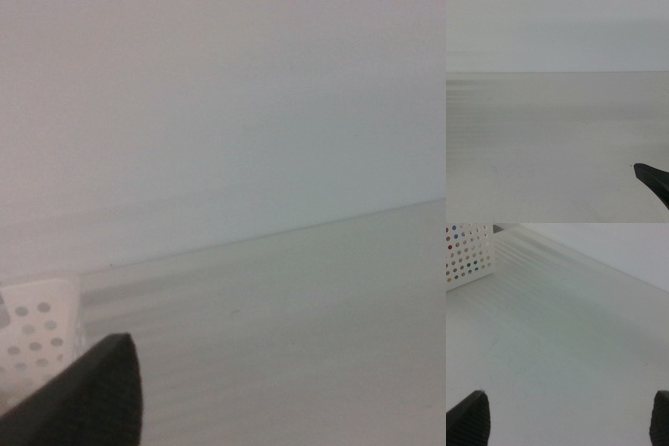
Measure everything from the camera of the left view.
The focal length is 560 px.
> Relative to the gripper, how far over to the left or right is the bin seen at 15,335? No need to be exact.
Left: 0.21 metres
> how far is the bin seen at 15,335 in front of gripper along the direction its pointing
No need to be exact.
About 0.26 metres
